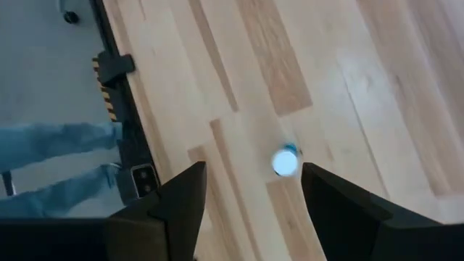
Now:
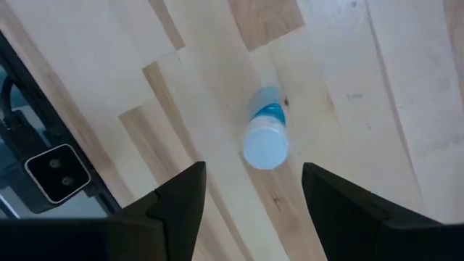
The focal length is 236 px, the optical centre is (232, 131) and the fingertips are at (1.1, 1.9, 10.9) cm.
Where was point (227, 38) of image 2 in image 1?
[265, 108]
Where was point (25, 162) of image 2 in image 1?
[131, 169]
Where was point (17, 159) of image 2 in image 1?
[125, 167]
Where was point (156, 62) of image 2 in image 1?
[219, 119]
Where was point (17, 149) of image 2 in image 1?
[126, 161]
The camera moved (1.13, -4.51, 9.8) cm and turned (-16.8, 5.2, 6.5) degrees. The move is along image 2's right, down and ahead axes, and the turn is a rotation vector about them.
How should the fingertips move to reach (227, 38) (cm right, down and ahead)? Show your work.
In image 1: (265, 108)
Lens distortion: small
With the camera's turn undone = (265, 108) rotated by (16.8, -5.2, -6.5) degrees = (238, 32)
Disparity in x = 238 - 227 = 11 px
Pixels from centre = 238 - 232 = 6 px
Depth = (focal length * move right - pixels from centre * move ahead) / disparity = (236 * 1.13 - 6 * 9.8) / 11 = (266.68 - 58.8) / 11 = 207.88 / 11 = 18.9 cm
Right of the camera = (x - centre x) * depth / focal length = (227 - 232) * 18.9 / 236 = -0.4 cm
Down from the camera = (y - centre y) * depth / focal length = (38 - 131) * 18.9 / 236 = -7.4 cm
Offset = (right, down, depth) - fingertips = (-0.4, -7.4, 18.9) - (1.1, 1.9, 10.9) = (-1.5, -9.3, 8.0) cm
Between the fingers? no
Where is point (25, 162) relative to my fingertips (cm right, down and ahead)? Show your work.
In image 1: (131, 169)
Lens distortion: small
With the camera's turn undone = (131, 169) rotated by (16.8, -5.2, -6.5) degrees = (107, 112)
Disparity in x = 107 - 25 = 82 px
Pixels from centre = 107 - 232 = -125 px
Depth = (focal length * move right - pixels from centre * move ahead) / disparity = (236 * 1.13 - (-125) * 9.8) / 82 = (266.68 - (-1225)) / 82 = 1491.68 / 82 = 18.2 cm
Right of the camera ≈ -16.1 cm
Down from the camera ≈ 2.5 cm
Offset = (right, down, depth) - fingertips = (-16.1, 2.5, 18.2) - (1.1, 1.9, 10.9) = (-17.2, 0.6, 7.3) cm
Between the fingers? no
